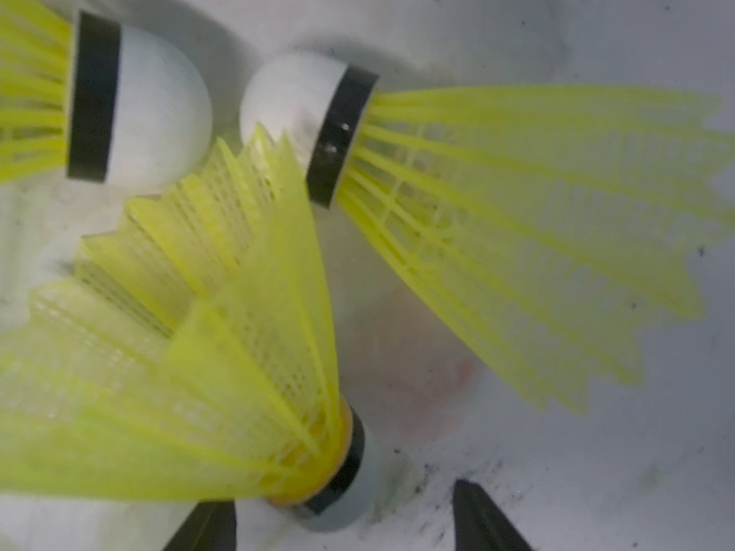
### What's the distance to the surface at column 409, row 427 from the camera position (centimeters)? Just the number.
12.3

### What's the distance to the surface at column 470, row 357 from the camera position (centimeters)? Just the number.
12.6

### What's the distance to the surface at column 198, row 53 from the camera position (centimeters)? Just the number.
8.7

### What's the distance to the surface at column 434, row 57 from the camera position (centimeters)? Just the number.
10.7

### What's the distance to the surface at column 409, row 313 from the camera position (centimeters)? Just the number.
11.7

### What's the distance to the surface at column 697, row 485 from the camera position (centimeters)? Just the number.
17.1

